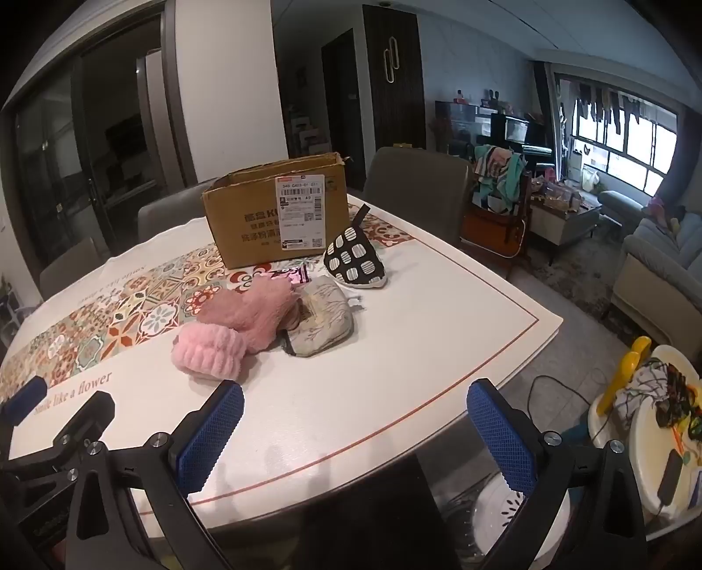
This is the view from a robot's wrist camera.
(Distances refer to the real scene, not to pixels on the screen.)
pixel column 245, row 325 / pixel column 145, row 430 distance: 7.1in.
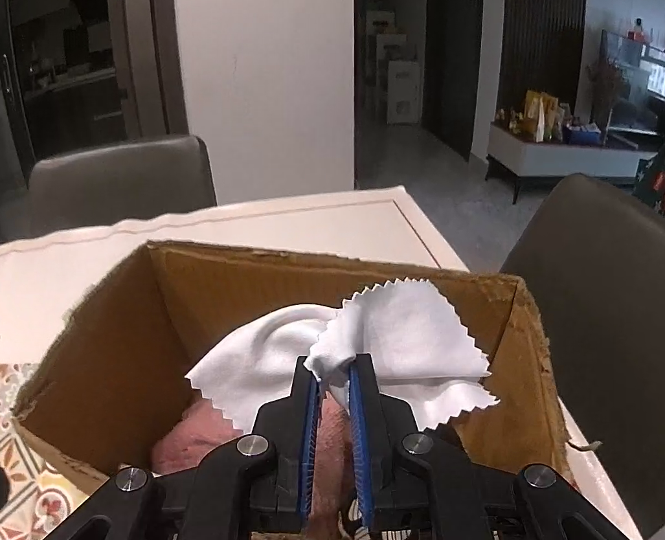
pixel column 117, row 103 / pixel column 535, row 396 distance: 137.2in.
